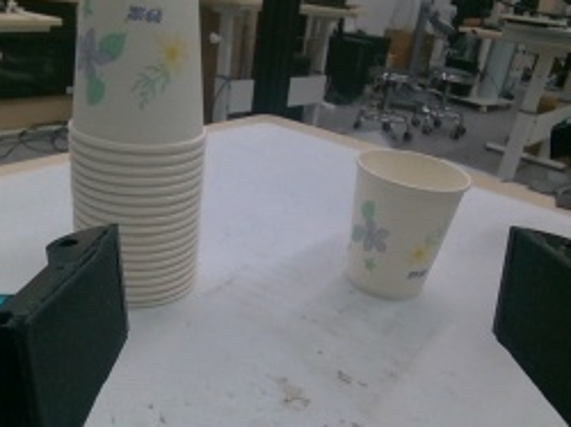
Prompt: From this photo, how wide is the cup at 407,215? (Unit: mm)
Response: 56

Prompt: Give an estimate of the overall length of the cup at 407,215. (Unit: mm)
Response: 97

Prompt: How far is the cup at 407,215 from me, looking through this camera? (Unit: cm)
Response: 29.1

